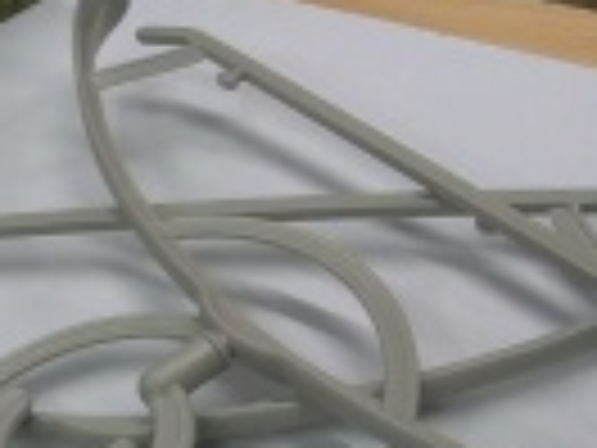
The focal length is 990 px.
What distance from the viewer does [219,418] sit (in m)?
0.284

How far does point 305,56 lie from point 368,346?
0.204 m

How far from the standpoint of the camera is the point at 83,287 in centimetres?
35.3

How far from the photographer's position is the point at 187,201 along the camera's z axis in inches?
14.52

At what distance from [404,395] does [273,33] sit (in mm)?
270

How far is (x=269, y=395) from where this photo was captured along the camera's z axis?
0.990 ft

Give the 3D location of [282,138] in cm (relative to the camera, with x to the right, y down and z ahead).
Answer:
(-0.7, -3.6, 42.5)

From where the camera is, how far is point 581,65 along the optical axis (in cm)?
45.1

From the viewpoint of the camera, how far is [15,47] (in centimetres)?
51.5

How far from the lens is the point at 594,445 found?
0.904ft

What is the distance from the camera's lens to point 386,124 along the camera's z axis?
426 millimetres

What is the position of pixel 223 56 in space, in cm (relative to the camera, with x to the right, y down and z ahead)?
(-3.3, -7.2, 44.1)

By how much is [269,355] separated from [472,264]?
0.092m

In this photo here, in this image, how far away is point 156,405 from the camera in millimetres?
275

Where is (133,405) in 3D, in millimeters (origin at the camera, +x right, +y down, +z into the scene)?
(-52, 57, 304)

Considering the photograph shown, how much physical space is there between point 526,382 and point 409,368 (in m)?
0.040
